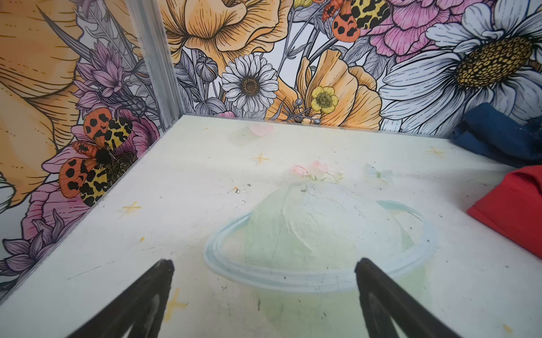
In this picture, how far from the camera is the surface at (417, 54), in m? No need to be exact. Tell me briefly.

From where the picture was taken, the surface at (417, 54) is about 0.35 m away.

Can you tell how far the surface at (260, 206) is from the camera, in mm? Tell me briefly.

Measured from the camera, the surface at (260, 206) is 257 mm away.

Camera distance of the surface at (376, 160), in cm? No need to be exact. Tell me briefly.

In this image, the depth of the surface at (376, 160) is roughly 33 cm.

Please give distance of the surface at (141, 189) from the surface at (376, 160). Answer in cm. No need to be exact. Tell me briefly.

Measured point to point, the surface at (141, 189) and the surface at (376, 160) are 38 cm apart.

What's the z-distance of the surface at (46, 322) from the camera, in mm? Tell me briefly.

From where the picture was taken, the surface at (46, 322) is about 163 mm away.

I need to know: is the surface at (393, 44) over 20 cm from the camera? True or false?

True

